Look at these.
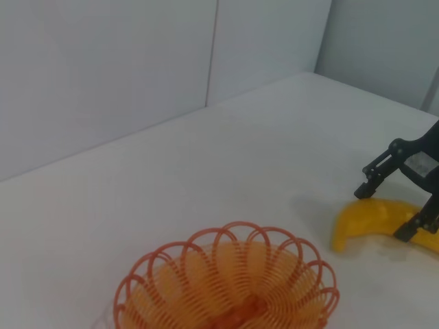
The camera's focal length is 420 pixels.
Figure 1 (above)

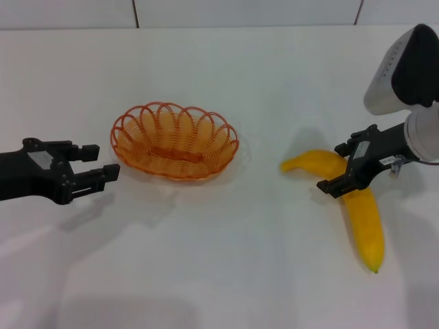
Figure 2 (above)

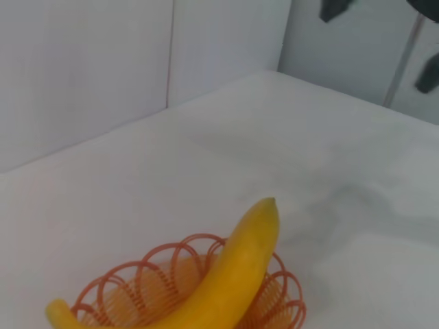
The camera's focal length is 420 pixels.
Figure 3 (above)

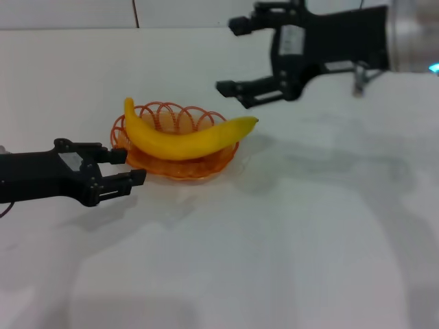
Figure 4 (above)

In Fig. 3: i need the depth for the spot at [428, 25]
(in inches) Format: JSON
{"result_in": 29.5}
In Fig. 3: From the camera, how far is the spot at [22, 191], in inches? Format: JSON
{"result_in": 17.8}
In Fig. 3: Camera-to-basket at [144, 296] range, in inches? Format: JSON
{"result_in": 12.1}
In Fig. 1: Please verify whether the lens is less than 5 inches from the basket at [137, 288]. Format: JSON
{"result": false}
